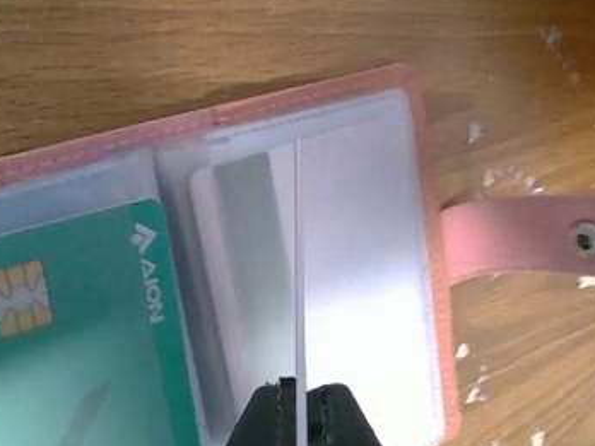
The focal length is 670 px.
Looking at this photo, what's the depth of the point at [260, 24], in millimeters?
Maybe 139 millimeters.
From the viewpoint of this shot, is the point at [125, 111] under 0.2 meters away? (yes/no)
yes
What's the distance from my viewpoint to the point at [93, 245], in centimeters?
The camera is 11.5 centimeters from the point at [93, 245].
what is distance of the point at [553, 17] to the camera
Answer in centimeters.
Depth: 20.0 centimeters.
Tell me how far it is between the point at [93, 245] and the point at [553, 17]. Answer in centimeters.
About 15.6 centimeters.
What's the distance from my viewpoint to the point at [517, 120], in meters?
Somewhere near 0.196 meters.
